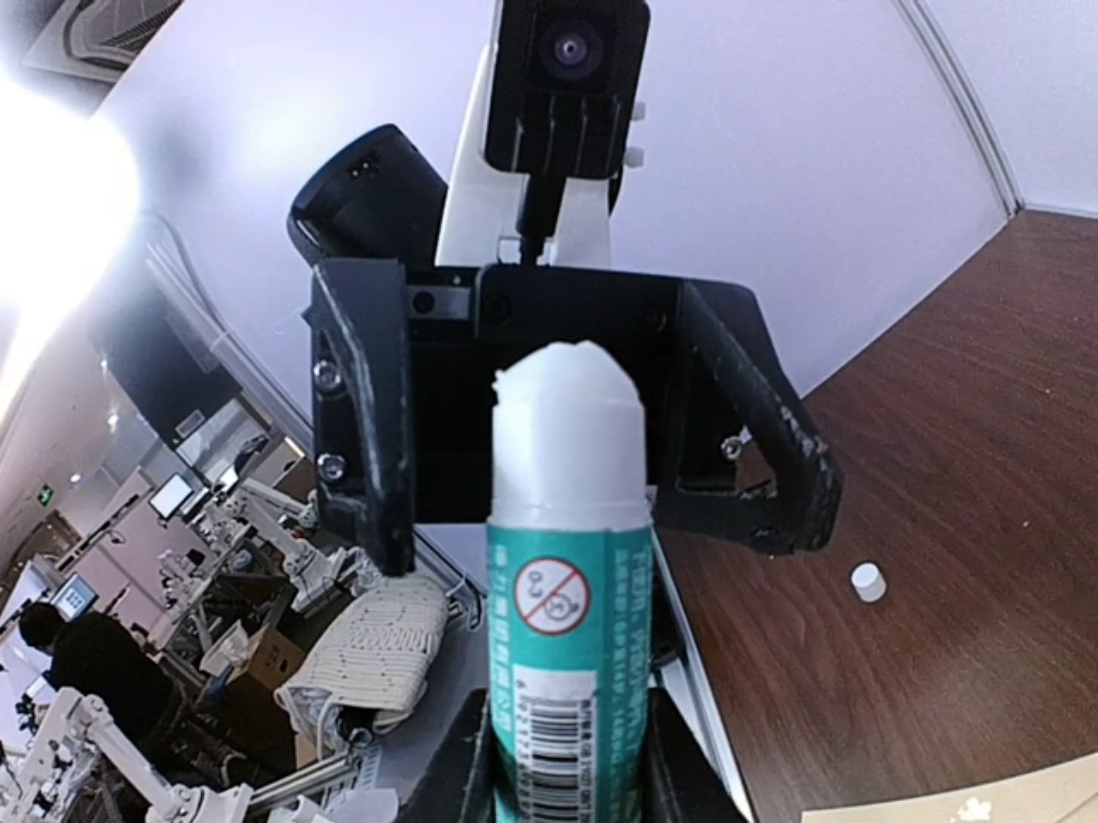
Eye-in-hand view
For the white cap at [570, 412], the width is 19 mm.
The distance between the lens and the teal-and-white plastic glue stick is 67 mm.
